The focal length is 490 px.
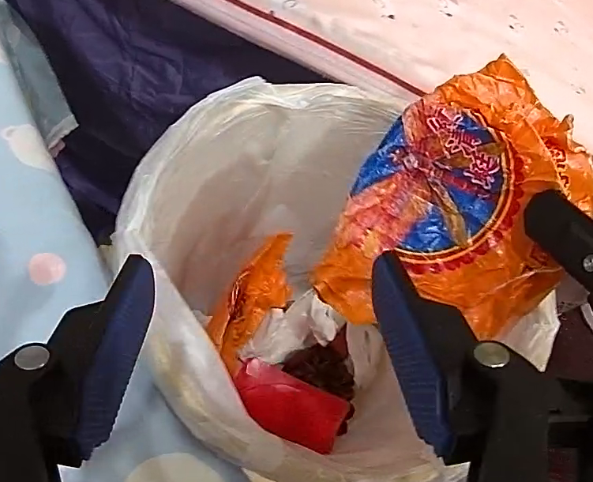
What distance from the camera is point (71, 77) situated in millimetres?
713

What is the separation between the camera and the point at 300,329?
0.42 meters

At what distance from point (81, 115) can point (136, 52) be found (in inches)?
8.36

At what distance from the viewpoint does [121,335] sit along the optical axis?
0.10 meters

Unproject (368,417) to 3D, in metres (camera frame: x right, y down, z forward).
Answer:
(0.061, 0.150, 0.389)

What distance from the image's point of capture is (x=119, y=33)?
0.60m

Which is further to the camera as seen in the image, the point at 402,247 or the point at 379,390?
the point at 379,390

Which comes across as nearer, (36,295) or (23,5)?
(36,295)

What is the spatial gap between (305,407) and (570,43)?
0.42m

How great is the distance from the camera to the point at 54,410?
0.07 m

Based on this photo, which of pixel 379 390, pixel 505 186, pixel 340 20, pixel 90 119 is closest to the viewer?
pixel 505 186

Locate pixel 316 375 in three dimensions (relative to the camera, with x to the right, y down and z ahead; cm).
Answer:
(1.8, 11.5, 40.3)

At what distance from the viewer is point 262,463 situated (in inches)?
7.66

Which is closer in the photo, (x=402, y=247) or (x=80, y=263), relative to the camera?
(x=402, y=247)

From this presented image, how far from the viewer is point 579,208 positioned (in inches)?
6.13

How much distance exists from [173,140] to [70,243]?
0.08 m

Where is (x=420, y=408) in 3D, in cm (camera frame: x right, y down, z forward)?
(2.4, 3.3, 8.8)

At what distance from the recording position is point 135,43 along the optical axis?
61.4cm

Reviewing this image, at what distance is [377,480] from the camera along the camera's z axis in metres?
0.20

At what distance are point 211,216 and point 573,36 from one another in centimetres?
41.1

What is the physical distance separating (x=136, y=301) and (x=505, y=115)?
5.84 inches

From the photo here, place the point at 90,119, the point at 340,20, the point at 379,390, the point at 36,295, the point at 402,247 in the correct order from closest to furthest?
the point at 402,247
the point at 36,295
the point at 340,20
the point at 379,390
the point at 90,119

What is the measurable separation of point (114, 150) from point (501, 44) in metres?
0.68
